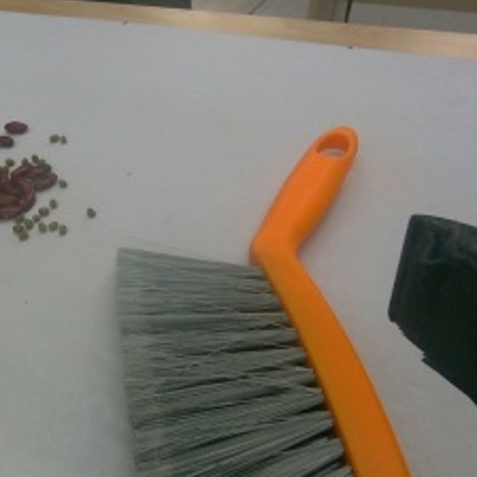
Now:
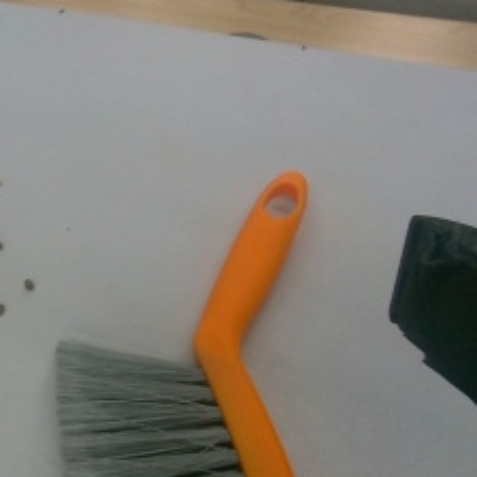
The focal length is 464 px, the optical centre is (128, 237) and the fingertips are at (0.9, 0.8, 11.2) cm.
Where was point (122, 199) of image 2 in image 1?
[179, 152]
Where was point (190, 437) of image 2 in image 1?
[248, 319]
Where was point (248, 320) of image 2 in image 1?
[304, 234]
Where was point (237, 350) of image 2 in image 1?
[294, 255]
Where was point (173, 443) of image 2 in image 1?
[231, 325]
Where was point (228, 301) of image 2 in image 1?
[285, 216]
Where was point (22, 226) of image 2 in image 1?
[86, 170]
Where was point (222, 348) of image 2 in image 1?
[280, 252]
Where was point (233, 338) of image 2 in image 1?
[290, 247]
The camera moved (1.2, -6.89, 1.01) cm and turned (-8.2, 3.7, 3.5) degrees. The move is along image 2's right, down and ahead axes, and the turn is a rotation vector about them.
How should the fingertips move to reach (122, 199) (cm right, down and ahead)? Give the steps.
In image 1: (179, 152)
Lens distortion: small
With the camera's turn undone = (179, 152) rotated by (8.2, -3.7, -3.5) degrees = (143, 79)
Disparity in y = 79 − 199 = -120 px
Pixels from centre = 79 − 237 = -158 px
Depth = (focal length × move down − pixels from centre × move ahead) / disparity = (464 × (-6.89) − (-158) × 1.01) / (-120) = (-3196.96 − (-159.58)) / (-120) = -3037.38 / (-120) = 25.3 cm
Right of the camera = (x − centre x) × depth / focal length = (122 − 128) × 25.3 / 464 = -0.3 cm
Down from the camera = (y − centre y) × depth / focal length = (199 − 237) × 25.3 / 464 = -2.1 cm
From the fingertips = (right, down, depth) − fingertips = (-0.3, -2.1, 25.3) − (0.9, 0.8, 11.2) = (-1.2, -2.9, 14.1) cm
Between the fingers? no
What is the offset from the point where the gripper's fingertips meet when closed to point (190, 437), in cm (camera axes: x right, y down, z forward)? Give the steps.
In image 1: (248, 319)
Lens distortion: small
With the camera's turn undone = (248, 319) rotated by (8.2, -3.7, -3.5) degrees = (218, 245)
Disparity in y = 245 − 437 = -192 px
Pixels from centre = 245 − 237 = 8 px
Depth = (focal length × move down − pixels from centre × move ahead) / disparity = (464 × (-6.89) − 8 × 1.01) / (-192) = (-3196.96 − 8.08) / (-192) = -3205.04 / (-192) = 16.7 cm
Right of the camera = (x − centre x) × depth / focal length = (190 − 128) × 16.7 / 464 = 2.2 cm
Down from the camera = (y − centre y) × depth / focal length = (437 − 237) × 16.7 / 464 = 7.2 cm
From the fingertips = (right, down, depth) − fingertips = (2.2, 7.2, 16.7) − (0.9, 0.8, 11.2) = (1.3, 6.4, 5.5) cm
Between the fingers? no
